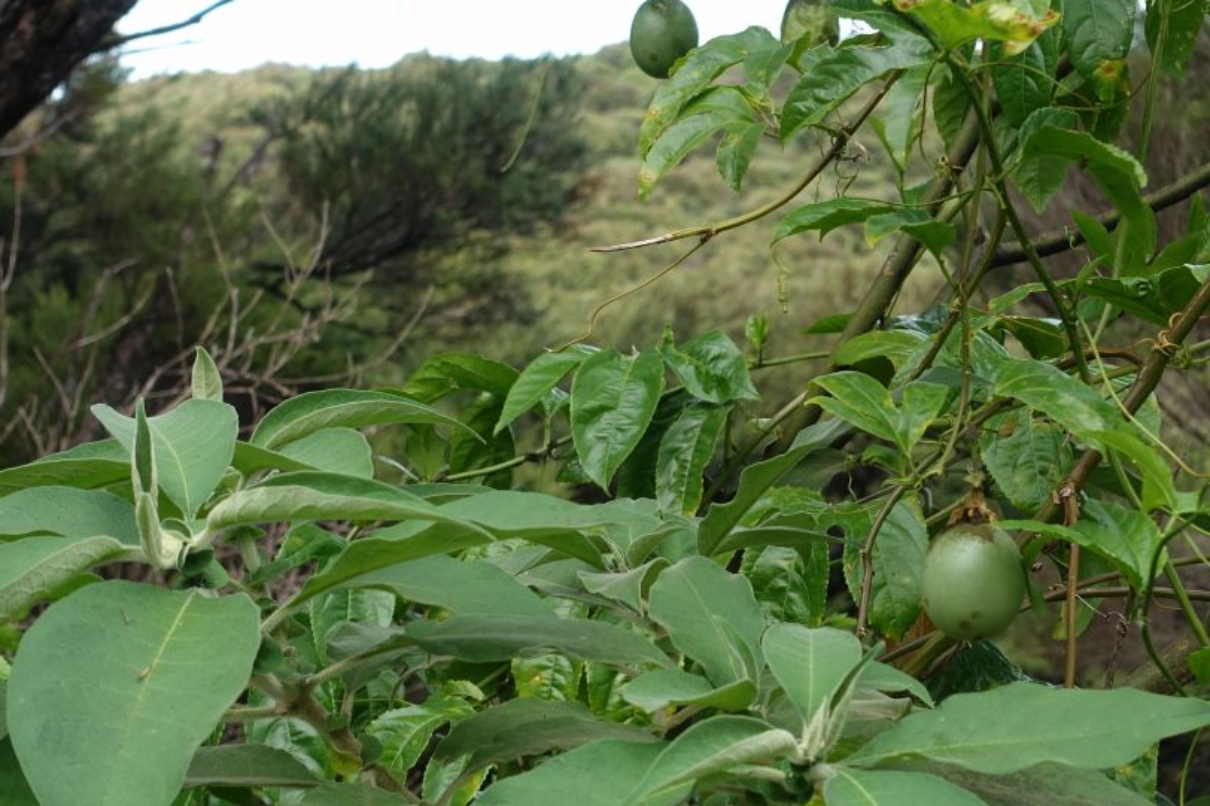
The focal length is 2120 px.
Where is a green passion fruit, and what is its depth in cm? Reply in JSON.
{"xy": [973, 581], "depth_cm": 101.3}
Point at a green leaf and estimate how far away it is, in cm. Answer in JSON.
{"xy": [1037, 729], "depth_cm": 76.6}
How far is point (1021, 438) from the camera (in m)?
1.139
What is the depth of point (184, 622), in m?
0.747
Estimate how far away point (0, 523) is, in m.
0.757
